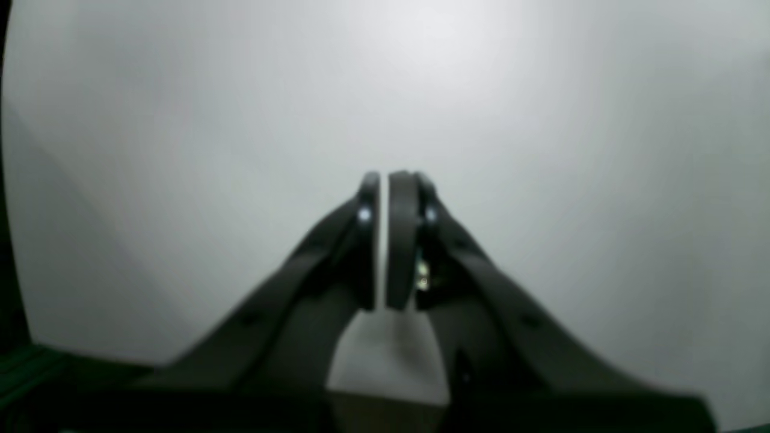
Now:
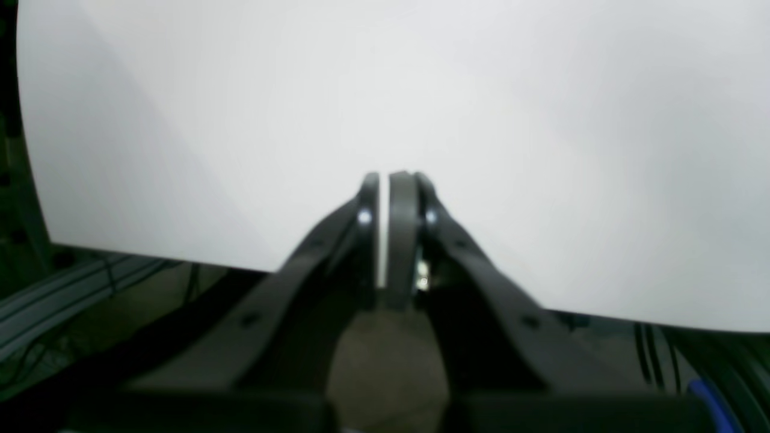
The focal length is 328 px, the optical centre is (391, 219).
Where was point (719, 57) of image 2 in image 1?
[505, 247]
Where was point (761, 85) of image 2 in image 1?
[533, 264]
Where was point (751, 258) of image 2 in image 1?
hidden
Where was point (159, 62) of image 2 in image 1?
[129, 225]
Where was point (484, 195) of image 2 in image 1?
[370, 329]
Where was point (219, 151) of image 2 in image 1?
[172, 290]
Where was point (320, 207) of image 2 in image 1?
hidden
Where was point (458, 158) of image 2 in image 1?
hidden
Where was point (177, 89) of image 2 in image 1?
[141, 244]
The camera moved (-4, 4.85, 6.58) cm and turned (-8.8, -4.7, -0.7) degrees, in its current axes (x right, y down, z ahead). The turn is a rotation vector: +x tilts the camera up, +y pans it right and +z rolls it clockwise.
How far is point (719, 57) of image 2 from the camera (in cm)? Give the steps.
In image 1: (505, 247)
Lens distortion: too large to triangulate
Depth ≈ 11.9 cm
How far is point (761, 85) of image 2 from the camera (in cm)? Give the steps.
In image 1: (533, 264)
Lens distortion: too large to triangulate
Depth ≈ 11.8 cm
